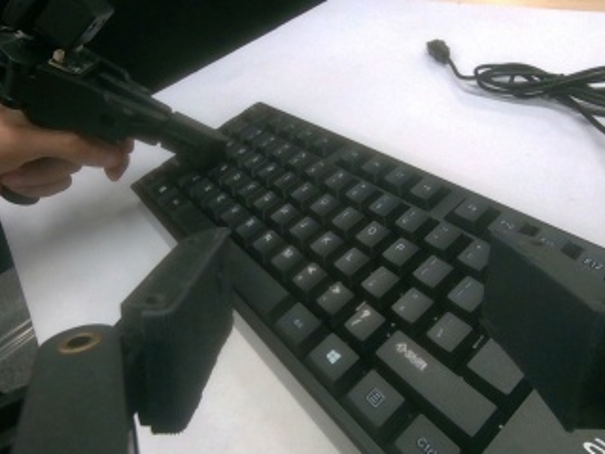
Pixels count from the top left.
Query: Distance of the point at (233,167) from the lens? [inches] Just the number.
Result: 11.3
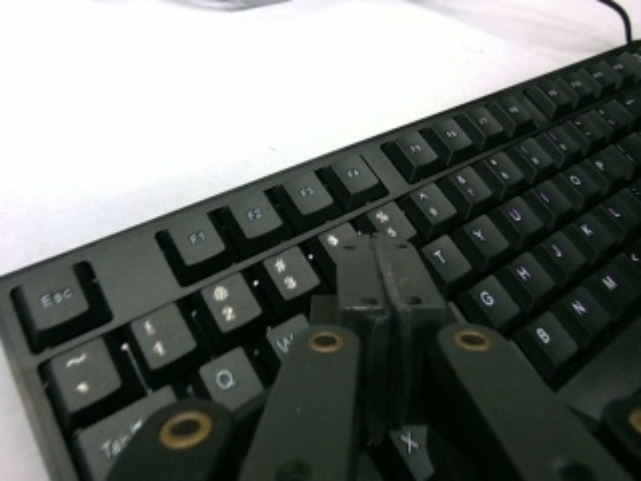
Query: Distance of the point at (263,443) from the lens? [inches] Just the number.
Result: 2.0
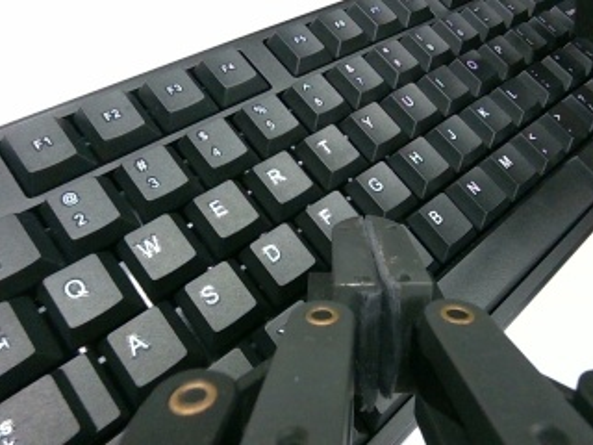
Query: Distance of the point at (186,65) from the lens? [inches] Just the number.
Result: 5.2
